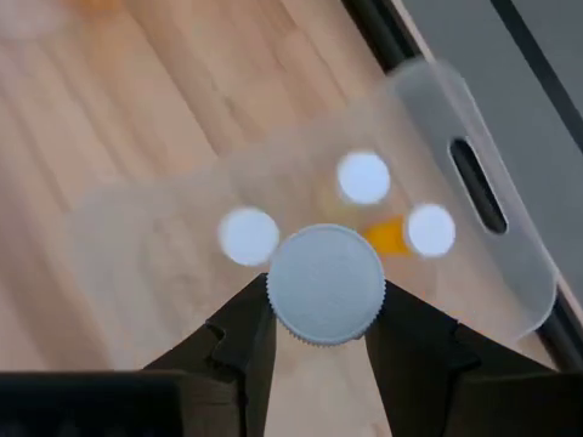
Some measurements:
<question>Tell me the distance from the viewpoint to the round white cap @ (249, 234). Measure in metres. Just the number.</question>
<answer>0.183</answer>
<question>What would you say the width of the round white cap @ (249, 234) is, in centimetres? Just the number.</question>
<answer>2.7</answer>
